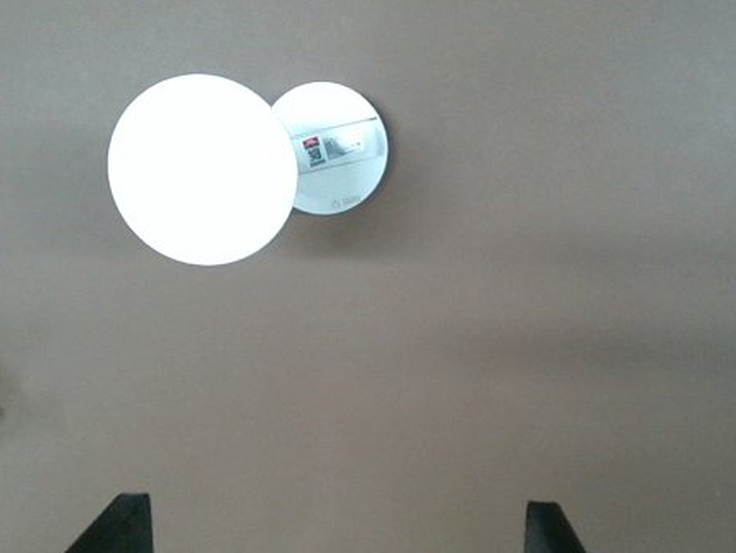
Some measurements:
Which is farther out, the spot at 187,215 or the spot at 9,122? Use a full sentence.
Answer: In terms of distance to the camera, between the spot at 187,215 and the spot at 9,122 the larger belongs to the spot at 9,122.
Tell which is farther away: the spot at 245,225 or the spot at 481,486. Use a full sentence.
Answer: Of the spot at 245,225 and the spot at 481,486, the camera is farther from the spot at 481,486.
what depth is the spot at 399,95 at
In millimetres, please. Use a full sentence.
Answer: Measured from the camera, the spot at 399,95 is 600 mm away.
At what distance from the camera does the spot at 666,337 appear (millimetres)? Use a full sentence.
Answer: The camera sees the spot at 666,337 at a depth of 626 mm.
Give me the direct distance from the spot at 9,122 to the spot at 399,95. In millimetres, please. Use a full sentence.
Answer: distance from the spot at 9,122 to the spot at 399,95 is roughly 382 mm
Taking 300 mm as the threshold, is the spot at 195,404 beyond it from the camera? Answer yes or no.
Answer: Yes
